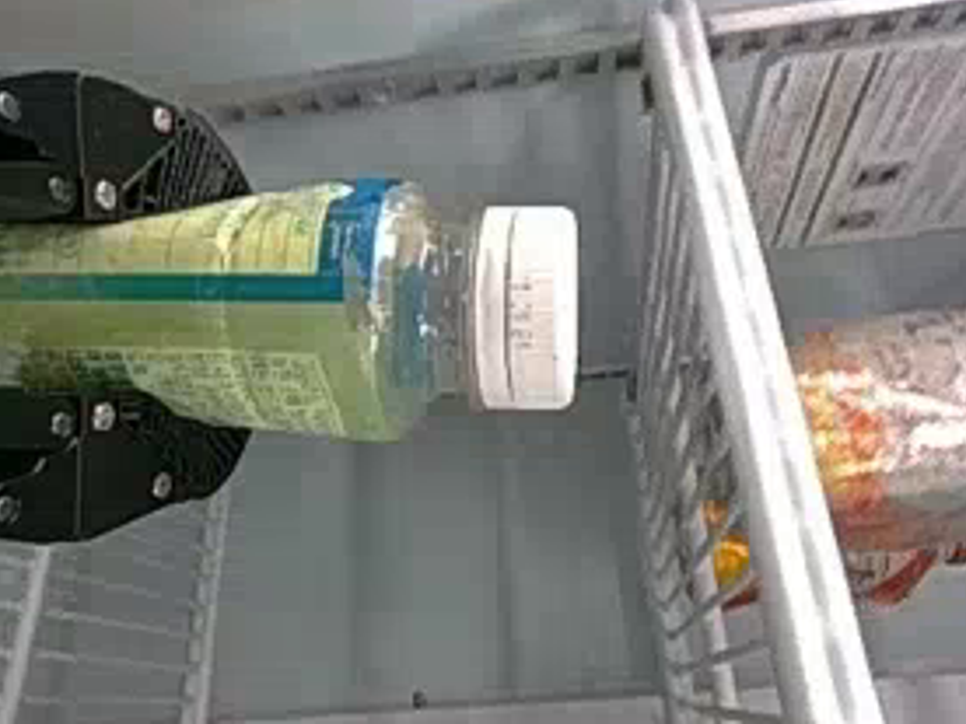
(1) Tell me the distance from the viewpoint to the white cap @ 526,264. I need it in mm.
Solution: It's about 139 mm away.
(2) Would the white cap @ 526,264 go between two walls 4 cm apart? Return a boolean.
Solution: true
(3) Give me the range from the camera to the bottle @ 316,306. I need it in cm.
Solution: 13.3 cm from the camera.
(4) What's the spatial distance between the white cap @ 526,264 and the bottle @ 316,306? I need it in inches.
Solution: roughly 1.5 in
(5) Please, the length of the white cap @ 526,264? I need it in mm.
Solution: 38 mm end to end.
